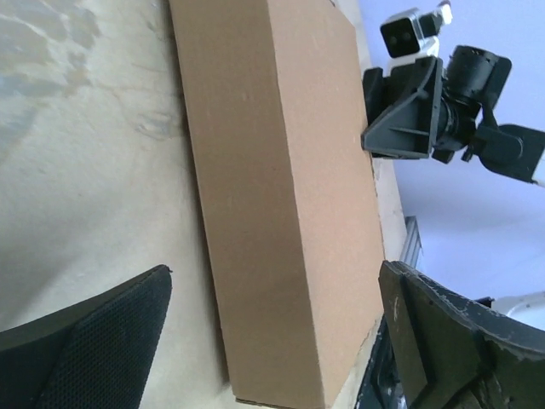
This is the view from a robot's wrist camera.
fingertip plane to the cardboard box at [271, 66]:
10 centimeters
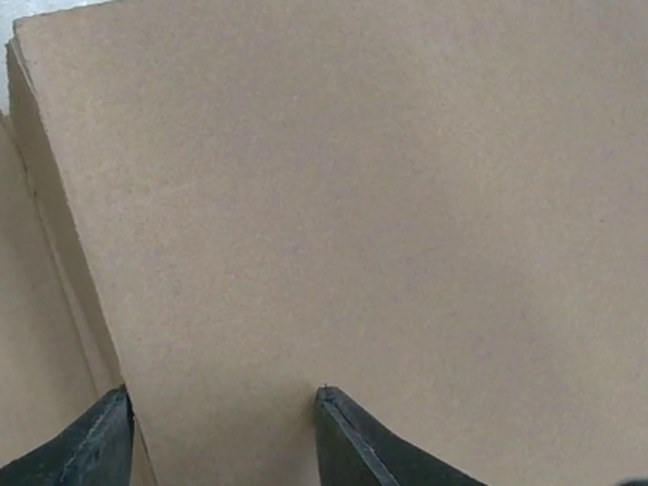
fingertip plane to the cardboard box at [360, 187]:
4 centimeters
